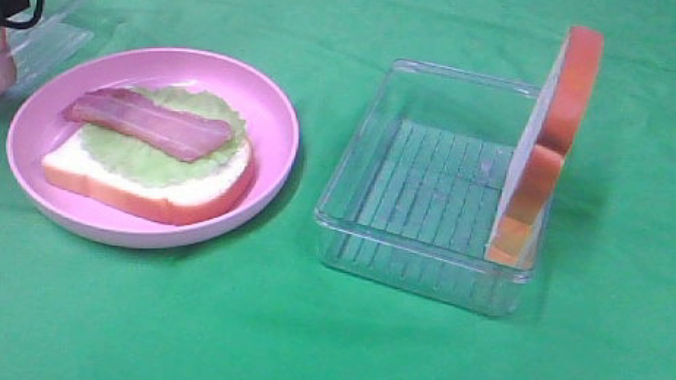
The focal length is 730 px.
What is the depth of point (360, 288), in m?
0.463
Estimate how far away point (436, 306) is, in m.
0.454
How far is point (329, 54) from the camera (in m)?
0.640
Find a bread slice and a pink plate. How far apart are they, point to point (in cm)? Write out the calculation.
Bread slice: pixel (111, 167), depth ≈ 49.7 cm
Pink plate: pixel (40, 127), depth ≈ 54.0 cm
Gap across the image ≈ 7.0 cm
Depth gap = 54.0 − 49.7 = 4.3 cm
Distance = √(gap across the image² + depth gap²) = √(7.0² + 4.3²) = 8.2 cm
